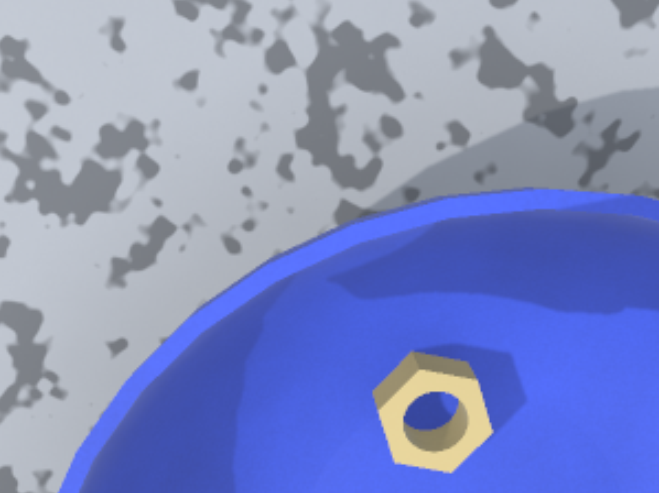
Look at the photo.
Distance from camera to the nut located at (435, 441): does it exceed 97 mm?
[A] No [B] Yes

[B]

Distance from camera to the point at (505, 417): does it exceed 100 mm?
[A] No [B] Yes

[B]

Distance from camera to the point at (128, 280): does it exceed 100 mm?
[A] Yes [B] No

[A]

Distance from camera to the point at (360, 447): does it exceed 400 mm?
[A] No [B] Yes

[A]

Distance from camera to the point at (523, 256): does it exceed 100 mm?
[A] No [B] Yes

[B]

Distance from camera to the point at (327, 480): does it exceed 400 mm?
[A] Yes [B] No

[B]

